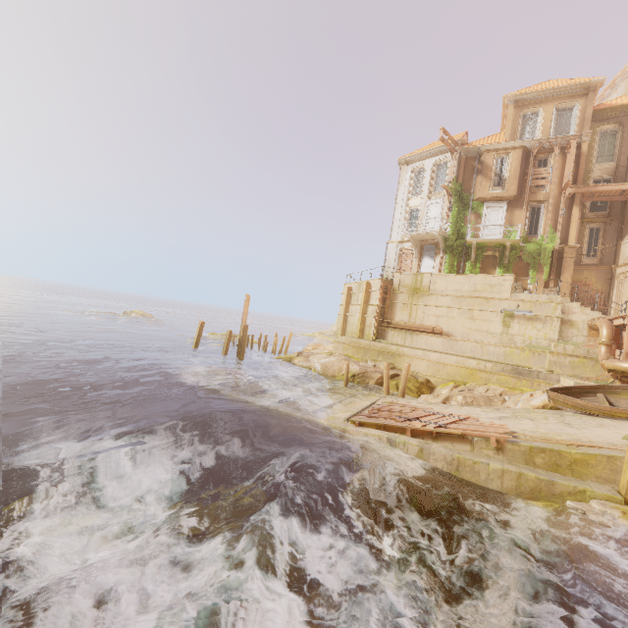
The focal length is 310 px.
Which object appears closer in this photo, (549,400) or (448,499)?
(448,499)

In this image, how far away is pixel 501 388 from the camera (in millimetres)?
17250

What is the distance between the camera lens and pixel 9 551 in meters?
4.98

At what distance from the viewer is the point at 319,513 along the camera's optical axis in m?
7.59

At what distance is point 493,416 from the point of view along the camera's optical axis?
13.1 meters

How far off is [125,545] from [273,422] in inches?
306

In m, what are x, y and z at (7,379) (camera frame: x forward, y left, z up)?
(14.66, 14.31, -3.05)

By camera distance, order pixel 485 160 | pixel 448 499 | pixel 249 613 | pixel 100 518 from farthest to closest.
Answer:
1. pixel 485 160
2. pixel 448 499
3. pixel 100 518
4. pixel 249 613

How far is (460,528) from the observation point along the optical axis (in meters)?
7.95

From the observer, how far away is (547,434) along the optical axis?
34.9 feet

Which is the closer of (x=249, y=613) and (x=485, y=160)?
(x=249, y=613)

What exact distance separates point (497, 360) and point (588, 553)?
1428 centimetres

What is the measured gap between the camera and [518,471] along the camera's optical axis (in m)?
8.86

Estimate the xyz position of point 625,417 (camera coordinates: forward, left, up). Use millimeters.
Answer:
(12086, -11992, -3985)

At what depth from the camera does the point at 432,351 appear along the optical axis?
2186 centimetres

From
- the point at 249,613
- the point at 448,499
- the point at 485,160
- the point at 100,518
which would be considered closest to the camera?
the point at 249,613

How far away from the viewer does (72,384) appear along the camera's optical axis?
1534 centimetres

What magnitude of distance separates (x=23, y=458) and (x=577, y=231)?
32605mm

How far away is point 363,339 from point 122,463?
1993 cm

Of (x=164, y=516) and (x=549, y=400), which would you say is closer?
(x=164, y=516)

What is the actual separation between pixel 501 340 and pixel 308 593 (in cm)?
1934

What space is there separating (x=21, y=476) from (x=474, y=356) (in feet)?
71.7

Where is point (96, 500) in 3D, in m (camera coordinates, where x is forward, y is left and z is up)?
(6.72, 4.65, -4.00)
